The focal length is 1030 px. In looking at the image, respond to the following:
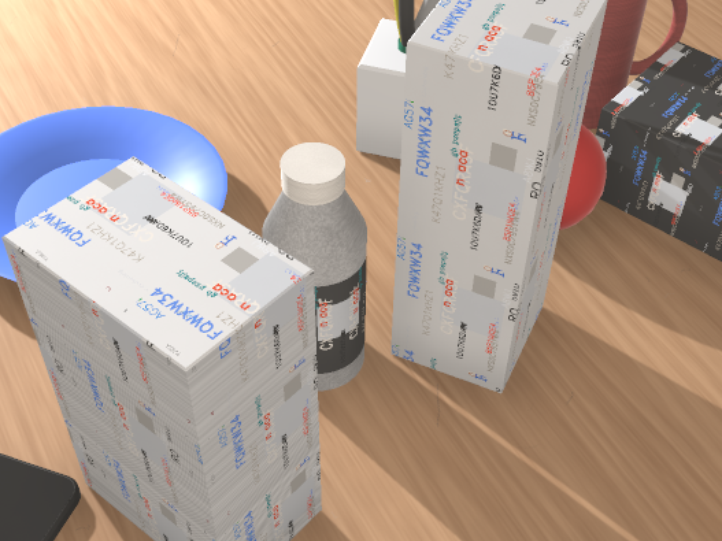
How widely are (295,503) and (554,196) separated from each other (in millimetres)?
194

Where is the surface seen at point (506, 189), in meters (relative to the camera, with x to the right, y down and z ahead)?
(0.066, -0.036, 0.463)

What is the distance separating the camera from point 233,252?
15.44 inches

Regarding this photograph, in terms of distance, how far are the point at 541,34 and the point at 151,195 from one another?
0.580 feet

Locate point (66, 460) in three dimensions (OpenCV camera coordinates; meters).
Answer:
(-0.150, 0.097, 0.529)

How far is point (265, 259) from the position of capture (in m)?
0.39

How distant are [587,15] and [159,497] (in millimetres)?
283

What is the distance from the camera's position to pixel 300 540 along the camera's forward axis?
0.50m

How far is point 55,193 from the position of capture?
66.5 cm

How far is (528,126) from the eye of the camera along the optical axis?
1.428ft

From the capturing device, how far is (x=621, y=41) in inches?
26.80

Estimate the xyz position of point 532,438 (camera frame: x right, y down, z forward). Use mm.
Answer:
(91, 90, 540)

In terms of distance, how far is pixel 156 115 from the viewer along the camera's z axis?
0.70 meters

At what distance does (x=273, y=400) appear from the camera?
1.352 ft

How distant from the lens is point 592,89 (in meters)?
0.70
